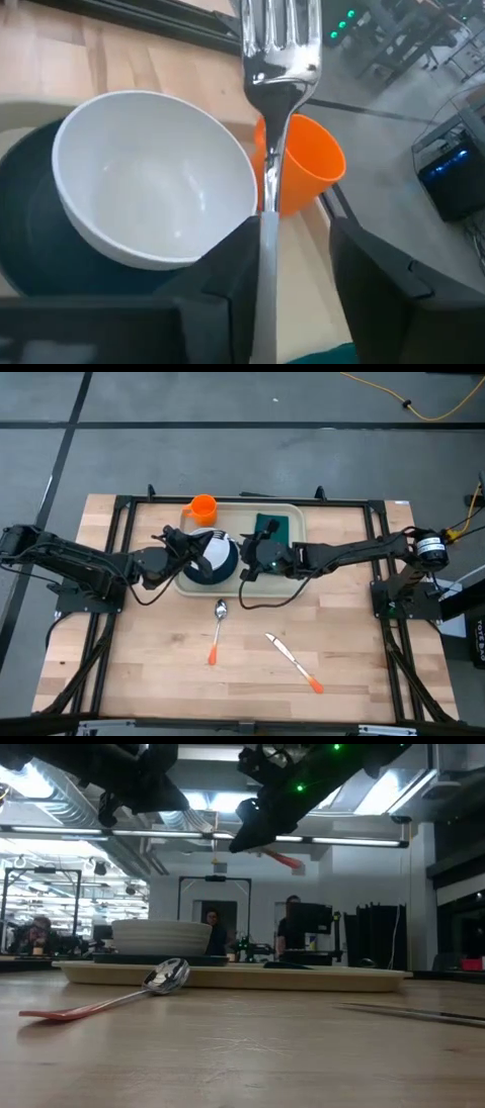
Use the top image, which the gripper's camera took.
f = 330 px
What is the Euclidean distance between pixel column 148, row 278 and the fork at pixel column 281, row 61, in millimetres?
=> The 3D distance between pixel column 148, row 278 and the fork at pixel column 281, row 61 comes to 213 millimetres.
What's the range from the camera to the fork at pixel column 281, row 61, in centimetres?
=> The distance from the camera to the fork at pixel column 281, row 61 is 10.7 centimetres.
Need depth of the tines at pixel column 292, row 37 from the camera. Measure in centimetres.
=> The distance between the lens and the tines at pixel column 292, row 37 is 10.6 centimetres.
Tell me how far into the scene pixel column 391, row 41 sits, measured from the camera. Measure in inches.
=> The distance from the camera to pixel column 391, row 41 is 110.9 inches.
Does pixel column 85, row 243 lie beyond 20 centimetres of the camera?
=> yes
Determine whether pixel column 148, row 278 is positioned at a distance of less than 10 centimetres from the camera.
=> no
